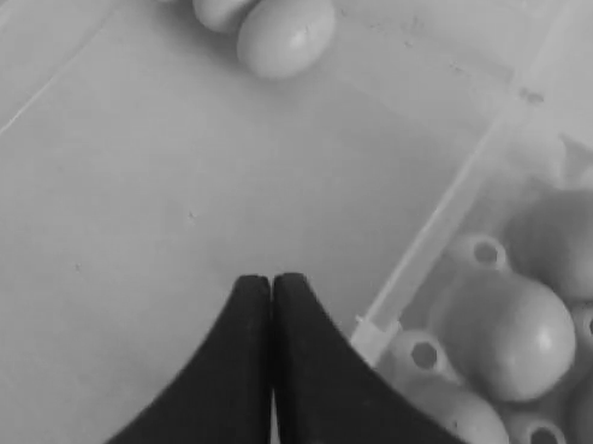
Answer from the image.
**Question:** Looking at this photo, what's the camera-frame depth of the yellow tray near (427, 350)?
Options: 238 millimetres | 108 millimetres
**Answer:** 238 millimetres

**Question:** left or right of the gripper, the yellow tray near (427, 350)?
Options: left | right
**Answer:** right

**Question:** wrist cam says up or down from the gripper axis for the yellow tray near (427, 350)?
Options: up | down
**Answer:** down

